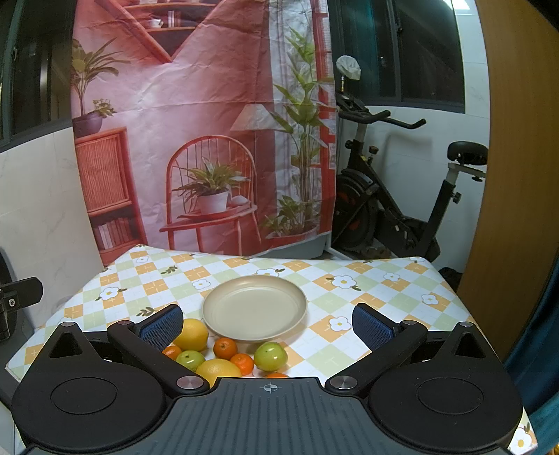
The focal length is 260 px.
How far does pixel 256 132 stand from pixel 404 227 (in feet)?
2.62

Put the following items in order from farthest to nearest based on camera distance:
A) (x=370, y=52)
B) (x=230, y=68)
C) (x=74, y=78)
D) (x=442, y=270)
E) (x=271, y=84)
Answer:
(x=370, y=52) → (x=442, y=270) → (x=271, y=84) → (x=230, y=68) → (x=74, y=78)

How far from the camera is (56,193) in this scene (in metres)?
0.94

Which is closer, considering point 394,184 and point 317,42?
point 317,42

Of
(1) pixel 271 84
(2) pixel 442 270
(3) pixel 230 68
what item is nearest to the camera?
(3) pixel 230 68

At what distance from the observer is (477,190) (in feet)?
3.36

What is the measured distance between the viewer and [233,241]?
48.41 inches

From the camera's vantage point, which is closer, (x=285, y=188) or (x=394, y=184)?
(x=285, y=188)

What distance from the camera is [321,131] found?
1.26 meters

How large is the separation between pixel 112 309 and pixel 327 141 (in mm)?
1258

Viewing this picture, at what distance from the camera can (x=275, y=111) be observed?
1097 millimetres

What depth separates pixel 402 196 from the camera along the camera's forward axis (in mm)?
1452

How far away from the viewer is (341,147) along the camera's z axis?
1.45 m

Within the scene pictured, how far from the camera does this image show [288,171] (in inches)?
49.52

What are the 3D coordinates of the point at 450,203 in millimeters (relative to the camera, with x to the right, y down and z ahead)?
(1034, -232, 1201)

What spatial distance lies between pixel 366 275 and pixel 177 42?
106.4 centimetres

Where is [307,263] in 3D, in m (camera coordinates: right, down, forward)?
(0.104, 0.047, 0.667)

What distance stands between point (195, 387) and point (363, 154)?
1573 mm

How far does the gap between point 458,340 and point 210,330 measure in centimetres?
43.9

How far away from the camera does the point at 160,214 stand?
998mm

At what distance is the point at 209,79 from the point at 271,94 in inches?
11.81

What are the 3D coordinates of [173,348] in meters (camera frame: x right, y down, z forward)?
(-0.148, 0.163, 0.370)

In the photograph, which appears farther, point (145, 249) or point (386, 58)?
point (386, 58)
